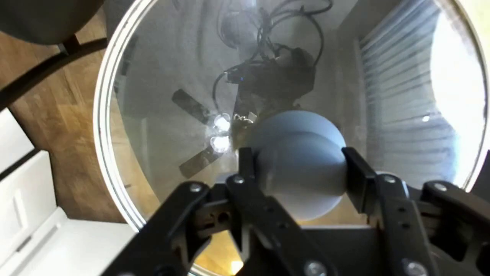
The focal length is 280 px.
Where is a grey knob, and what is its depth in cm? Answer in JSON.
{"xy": [302, 183], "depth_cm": 14.2}
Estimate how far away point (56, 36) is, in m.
0.679
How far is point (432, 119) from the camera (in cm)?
19.1
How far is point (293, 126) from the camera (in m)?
0.150
